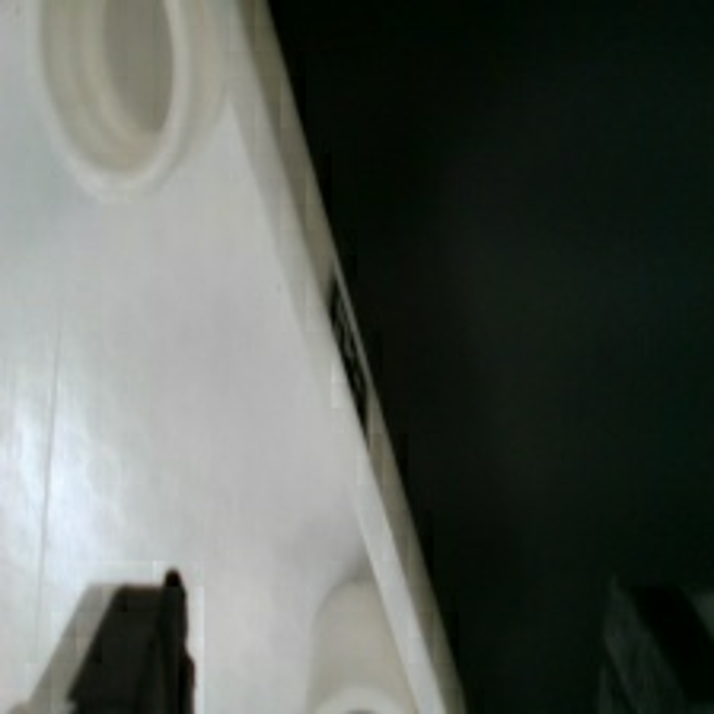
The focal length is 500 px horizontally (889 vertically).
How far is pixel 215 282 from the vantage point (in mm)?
135

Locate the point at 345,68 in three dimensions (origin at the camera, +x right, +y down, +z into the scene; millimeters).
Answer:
(-4, -39, 124)

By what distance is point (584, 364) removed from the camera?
0.14m

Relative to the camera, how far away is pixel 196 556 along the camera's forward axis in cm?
15.3

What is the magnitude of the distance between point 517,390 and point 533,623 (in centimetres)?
4.6

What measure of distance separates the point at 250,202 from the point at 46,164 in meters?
0.05

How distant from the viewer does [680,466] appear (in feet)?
0.49

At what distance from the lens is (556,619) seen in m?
0.16

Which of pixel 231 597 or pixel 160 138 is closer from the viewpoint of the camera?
pixel 160 138

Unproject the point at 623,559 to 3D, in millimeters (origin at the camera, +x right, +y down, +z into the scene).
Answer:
(80, 36, 156)

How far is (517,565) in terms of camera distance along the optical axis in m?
0.16

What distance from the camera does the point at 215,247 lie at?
0.13 metres

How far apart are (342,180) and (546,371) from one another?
0.214 feet

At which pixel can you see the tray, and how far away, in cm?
(160,384), 14.1 cm

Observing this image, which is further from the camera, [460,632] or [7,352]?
[460,632]

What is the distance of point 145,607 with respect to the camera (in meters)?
0.08

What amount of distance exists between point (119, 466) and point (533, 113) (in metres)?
0.13
